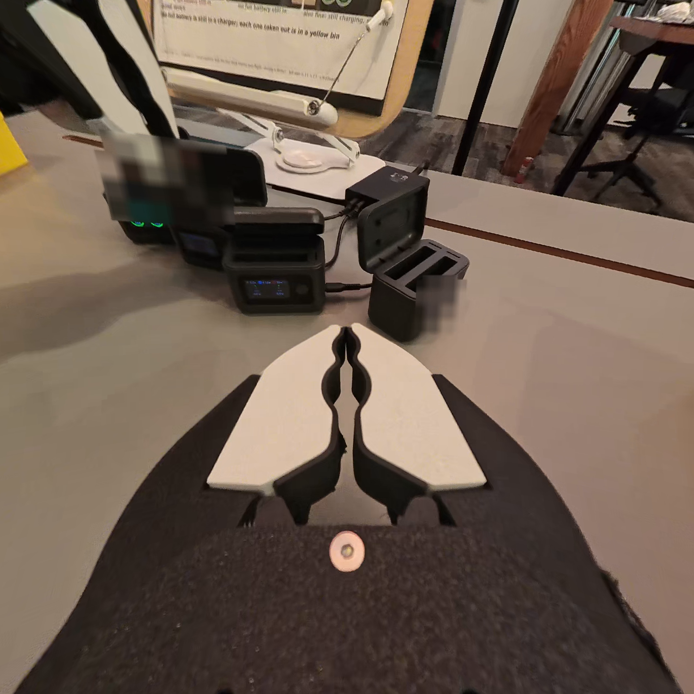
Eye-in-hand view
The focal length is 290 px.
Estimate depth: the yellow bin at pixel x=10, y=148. I'd say 38 centimeters.
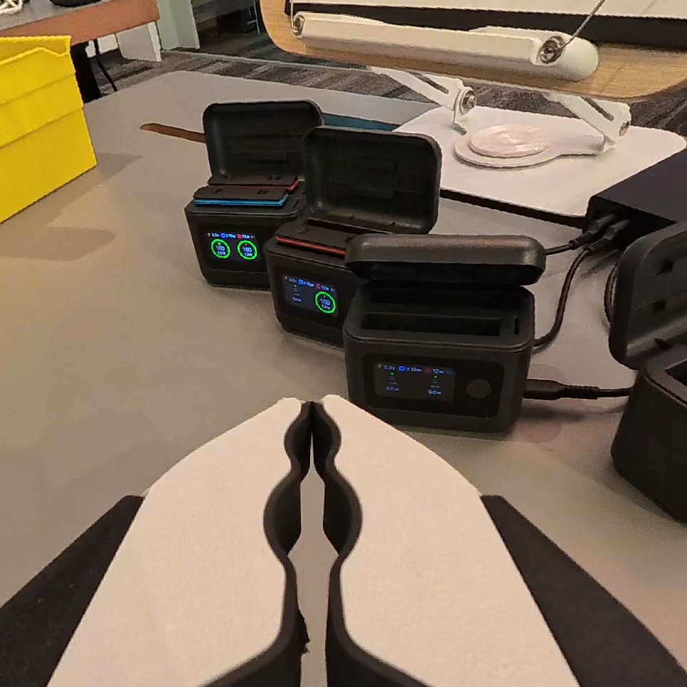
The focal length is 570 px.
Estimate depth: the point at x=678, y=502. I'd say 21 centimeters.
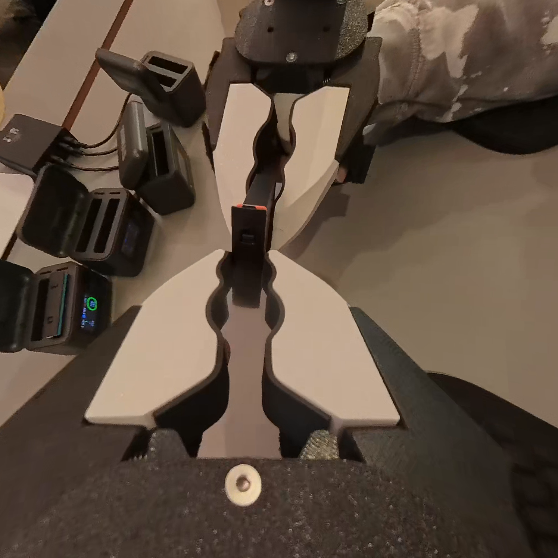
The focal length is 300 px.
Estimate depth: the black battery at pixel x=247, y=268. I'd say 14 centimeters.
